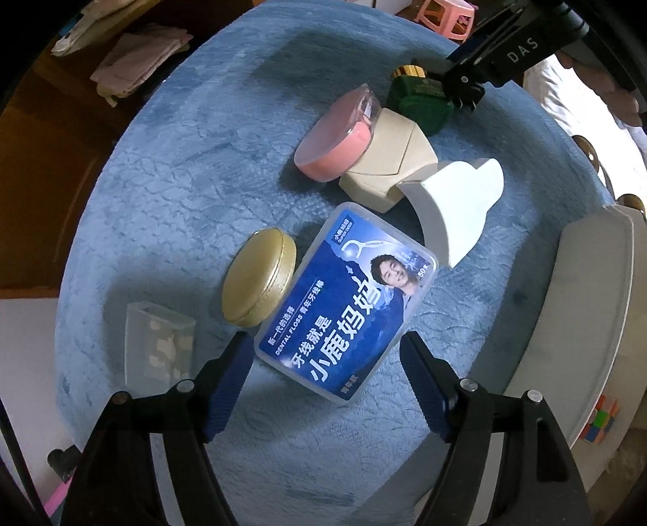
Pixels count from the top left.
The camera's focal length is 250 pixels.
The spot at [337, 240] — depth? approximately 4.2 in
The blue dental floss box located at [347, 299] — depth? approximately 4.2 in
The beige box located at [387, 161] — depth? approximately 4.6 in
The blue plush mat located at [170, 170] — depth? approximately 5.5 in
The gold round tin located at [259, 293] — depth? approximately 4.1 in
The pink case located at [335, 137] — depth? approximately 4.2 in
